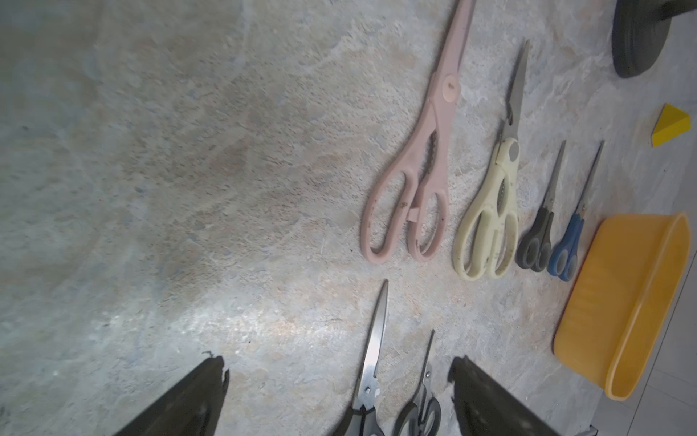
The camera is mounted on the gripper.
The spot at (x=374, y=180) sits 0.16 metres from the camera.
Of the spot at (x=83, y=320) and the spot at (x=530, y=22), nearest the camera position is the spot at (x=83, y=320).
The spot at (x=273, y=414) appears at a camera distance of 0.16 metres.
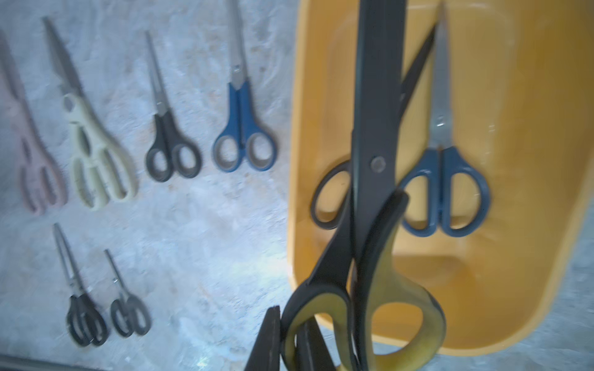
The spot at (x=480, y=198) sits 0.18 metres from the camera.
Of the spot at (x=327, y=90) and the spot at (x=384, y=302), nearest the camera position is the spot at (x=384, y=302).
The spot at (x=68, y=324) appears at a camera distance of 0.31 metres.
